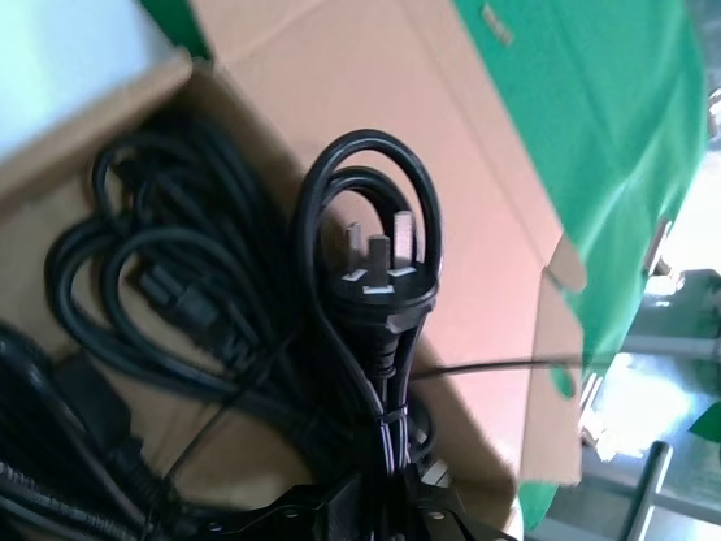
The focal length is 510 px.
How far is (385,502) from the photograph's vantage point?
14.0 cm

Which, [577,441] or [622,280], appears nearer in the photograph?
[577,441]

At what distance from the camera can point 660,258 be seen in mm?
529

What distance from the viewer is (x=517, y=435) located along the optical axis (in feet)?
0.878

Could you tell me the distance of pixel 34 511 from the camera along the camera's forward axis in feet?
0.484

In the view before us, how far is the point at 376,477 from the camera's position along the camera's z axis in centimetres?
14.1

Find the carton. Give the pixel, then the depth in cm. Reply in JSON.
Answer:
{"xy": [329, 79], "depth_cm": 23.0}

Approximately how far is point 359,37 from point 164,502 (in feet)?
0.749

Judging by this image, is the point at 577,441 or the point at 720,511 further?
the point at 720,511

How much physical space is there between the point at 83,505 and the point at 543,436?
0.232m

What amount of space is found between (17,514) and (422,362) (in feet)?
0.505

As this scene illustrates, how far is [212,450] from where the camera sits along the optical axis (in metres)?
0.200

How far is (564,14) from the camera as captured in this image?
0.429 meters

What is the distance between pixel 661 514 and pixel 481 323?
8.245 ft

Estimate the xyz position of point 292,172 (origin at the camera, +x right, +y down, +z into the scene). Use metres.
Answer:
(-0.025, -0.036, 0.191)

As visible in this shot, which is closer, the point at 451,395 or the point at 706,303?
the point at 451,395

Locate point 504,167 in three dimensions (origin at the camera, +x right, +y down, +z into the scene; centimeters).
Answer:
(10.1, -7.2, 36.0)

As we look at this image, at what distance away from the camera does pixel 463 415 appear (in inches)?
9.25
